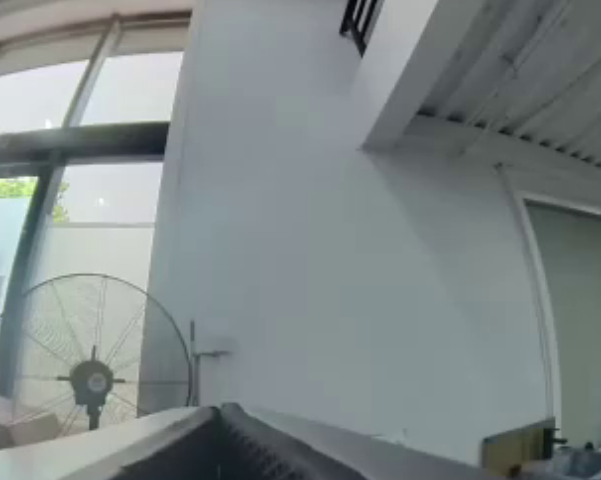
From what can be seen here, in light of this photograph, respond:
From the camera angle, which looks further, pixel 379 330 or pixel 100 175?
pixel 100 175

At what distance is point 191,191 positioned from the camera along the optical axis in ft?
5.258

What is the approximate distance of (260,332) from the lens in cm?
138.8

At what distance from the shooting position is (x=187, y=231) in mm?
1503

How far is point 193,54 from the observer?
6.923 ft

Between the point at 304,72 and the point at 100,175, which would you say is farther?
the point at 304,72

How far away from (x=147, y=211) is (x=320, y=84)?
1601 millimetres

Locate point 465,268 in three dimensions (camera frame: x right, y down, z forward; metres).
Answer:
(1.026, 0.166, 1.834)

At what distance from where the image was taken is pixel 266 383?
129.9 cm

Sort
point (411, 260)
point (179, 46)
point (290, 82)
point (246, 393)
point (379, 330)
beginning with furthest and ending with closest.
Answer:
point (179, 46), point (290, 82), point (411, 260), point (379, 330), point (246, 393)

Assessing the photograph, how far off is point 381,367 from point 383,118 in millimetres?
1449

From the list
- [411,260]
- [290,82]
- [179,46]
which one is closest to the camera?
[411,260]

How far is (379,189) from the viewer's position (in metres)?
1.907

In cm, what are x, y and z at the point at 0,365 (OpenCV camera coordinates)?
(-182.2, 80.4, 116.6)

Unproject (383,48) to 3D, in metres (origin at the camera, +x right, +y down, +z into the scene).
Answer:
(0.550, -1.144, 1.695)

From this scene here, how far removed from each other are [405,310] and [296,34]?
2440 millimetres

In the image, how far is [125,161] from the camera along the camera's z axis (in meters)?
1.954

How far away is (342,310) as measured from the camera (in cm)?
153.3

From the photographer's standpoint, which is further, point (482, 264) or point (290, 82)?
point (290, 82)

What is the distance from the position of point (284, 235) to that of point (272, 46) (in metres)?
1.763

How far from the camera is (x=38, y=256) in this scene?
1510mm

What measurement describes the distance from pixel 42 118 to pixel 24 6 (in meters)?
1.863

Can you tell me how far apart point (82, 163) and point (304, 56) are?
201.1cm
